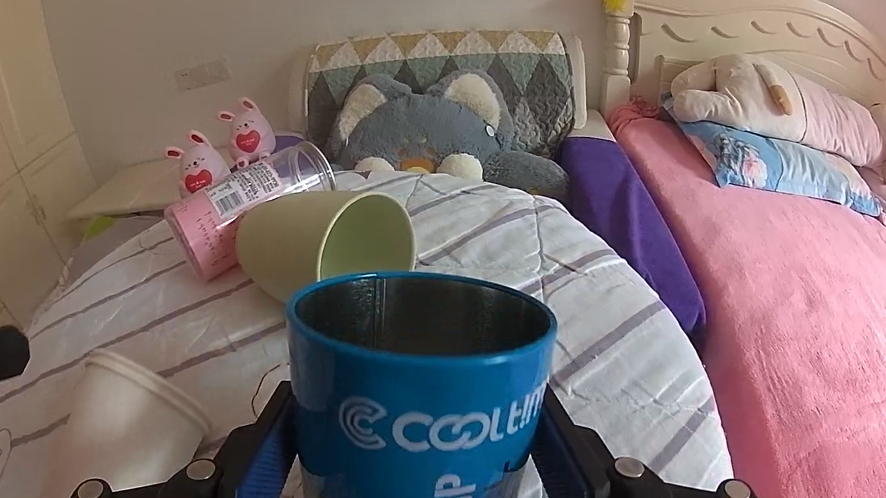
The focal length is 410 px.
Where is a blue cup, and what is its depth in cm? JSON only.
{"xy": [417, 375], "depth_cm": 6.9}
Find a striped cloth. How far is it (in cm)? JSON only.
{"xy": [629, 375], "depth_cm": 19.0}
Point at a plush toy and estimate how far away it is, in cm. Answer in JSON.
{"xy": [457, 129], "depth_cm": 80.1}
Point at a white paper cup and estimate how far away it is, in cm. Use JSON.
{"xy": [131, 429], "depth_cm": 13.3}
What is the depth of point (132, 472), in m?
0.127
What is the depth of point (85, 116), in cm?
136.2
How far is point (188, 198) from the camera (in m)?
0.275
